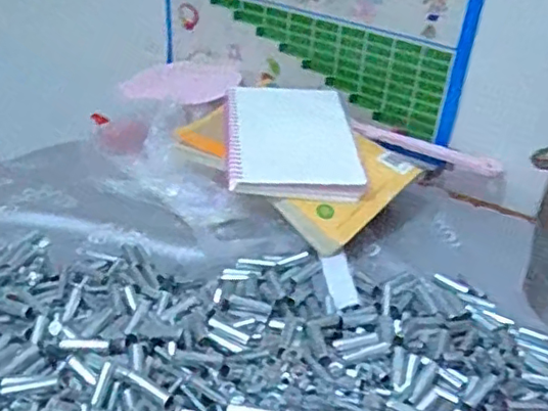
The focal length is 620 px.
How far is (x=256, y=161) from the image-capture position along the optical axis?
0.67 metres

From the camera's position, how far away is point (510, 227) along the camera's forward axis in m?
0.73

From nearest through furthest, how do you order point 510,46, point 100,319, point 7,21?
point 100,319, point 510,46, point 7,21

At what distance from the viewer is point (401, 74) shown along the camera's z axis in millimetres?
792

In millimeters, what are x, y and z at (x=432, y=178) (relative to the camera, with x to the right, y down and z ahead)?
(212, -36, 816)

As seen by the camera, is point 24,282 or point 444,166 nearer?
point 24,282

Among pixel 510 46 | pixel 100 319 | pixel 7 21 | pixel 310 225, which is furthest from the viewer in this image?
pixel 7 21

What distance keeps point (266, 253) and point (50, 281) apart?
0.702 ft

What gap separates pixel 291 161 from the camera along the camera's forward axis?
678 millimetres

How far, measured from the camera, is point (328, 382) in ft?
1.52

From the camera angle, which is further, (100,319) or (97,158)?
(97,158)

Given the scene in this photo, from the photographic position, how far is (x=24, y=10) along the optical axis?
1.29m

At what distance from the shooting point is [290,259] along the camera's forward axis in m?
0.65

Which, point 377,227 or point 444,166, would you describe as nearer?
point 377,227

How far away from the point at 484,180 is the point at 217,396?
19.29 inches

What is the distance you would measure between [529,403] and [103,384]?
0.33m

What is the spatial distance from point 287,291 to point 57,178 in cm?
36.0

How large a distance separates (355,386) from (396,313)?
0.13 meters

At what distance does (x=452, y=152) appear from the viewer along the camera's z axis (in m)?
0.79

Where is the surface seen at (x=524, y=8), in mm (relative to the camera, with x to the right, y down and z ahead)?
(284, -223, 690)

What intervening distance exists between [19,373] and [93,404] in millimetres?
75

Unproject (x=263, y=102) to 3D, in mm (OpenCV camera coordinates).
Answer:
(-13, -130, 783)

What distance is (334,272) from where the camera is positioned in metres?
0.63
